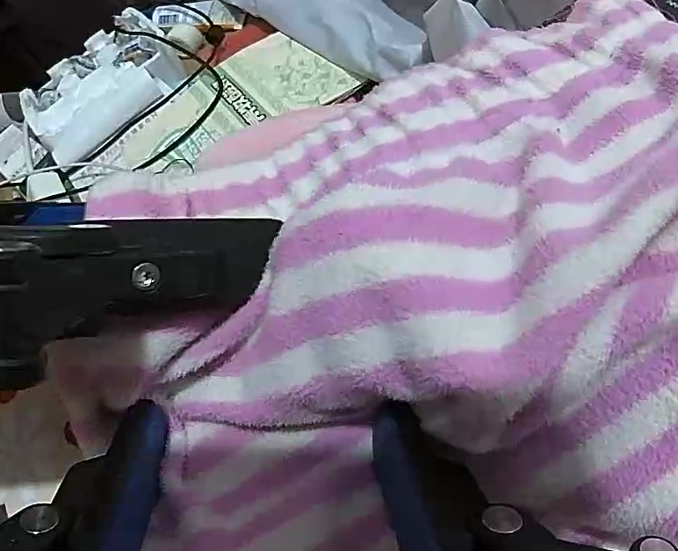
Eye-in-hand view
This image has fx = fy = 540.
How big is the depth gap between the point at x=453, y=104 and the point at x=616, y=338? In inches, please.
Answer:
1.5
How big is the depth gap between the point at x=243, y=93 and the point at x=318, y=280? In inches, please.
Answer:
13.8
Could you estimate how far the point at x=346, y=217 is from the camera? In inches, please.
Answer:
4.2
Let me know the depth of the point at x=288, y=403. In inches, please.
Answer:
4.1
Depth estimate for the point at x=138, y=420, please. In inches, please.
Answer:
3.9
